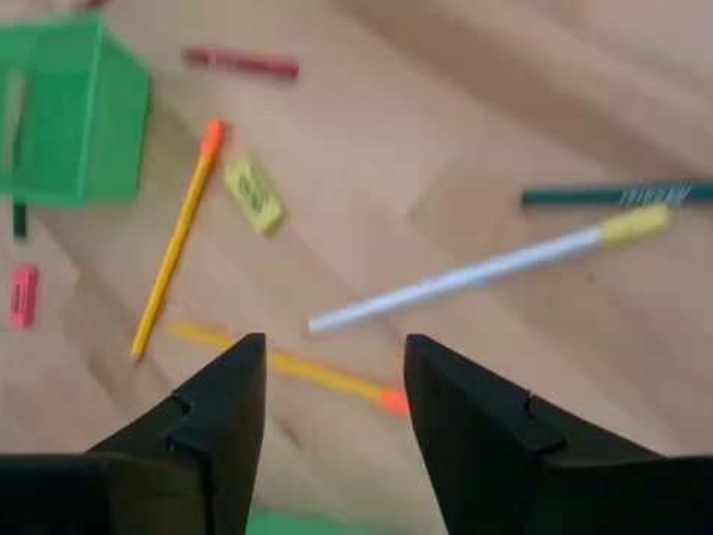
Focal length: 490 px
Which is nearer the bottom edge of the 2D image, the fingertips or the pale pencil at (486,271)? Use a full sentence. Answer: The fingertips are nearer the bottom of the 2D image than the pale pencil at (486,271).
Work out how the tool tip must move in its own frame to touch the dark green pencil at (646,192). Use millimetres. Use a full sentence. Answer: Seen from the gripper's frame, the fingertips reach the dark green pencil at (646,192) by moving 138 millimeters right, 16 millimeters up and 105 millimeters forward.
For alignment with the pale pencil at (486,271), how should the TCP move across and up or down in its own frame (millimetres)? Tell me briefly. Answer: The gripper should go 81 millimeters right and 26 millimeters down.
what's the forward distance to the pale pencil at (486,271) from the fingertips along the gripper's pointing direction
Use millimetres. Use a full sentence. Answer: The remaining forward travel before the fingers are even with the pale pencil at (486,271) is 119 millimeters.
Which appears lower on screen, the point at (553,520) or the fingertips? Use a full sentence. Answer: In the image, the point at (553,520) appears lower than the fingertips.
